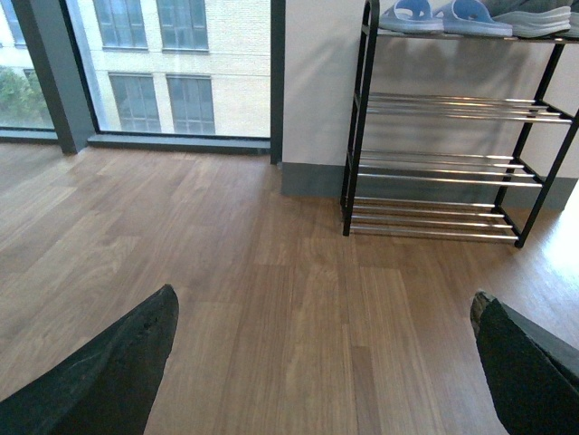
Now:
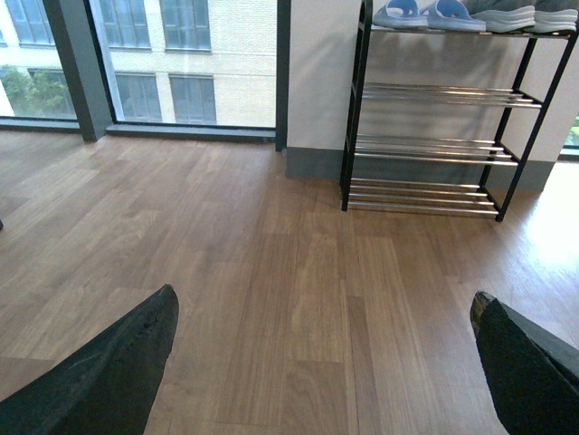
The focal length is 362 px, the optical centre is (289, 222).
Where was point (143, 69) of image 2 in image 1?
[140, 69]
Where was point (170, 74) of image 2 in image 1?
[167, 75]
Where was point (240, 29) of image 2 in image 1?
[240, 29]
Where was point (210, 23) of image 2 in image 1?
[207, 22]
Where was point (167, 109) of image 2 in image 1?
[168, 108]
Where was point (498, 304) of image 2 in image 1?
on the gripper
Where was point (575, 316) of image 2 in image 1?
out of view
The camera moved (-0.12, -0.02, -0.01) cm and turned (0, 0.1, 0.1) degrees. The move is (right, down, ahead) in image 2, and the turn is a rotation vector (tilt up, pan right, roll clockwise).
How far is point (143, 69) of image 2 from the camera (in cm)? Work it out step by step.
Same point in image 1: (140, 69)
Lens distortion: small
Without the rotation = (140, 69) rotated by (0, -0.1, -0.1) degrees = (139, 69)
Disparity in x = 139 - 143 = -4 px, too small to triangulate
Estimated depth ≈ 169.7 cm
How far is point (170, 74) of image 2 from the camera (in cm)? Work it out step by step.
Same point in image 1: (167, 75)
Lens distortion: small
Without the rotation = (167, 75) rotated by (0, -0.1, -0.1) degrees = (166, 75)
Disparity in x = 166 - 170 = -4 px, too small to triangulate
Estimated depth ≈ 169.6 cm
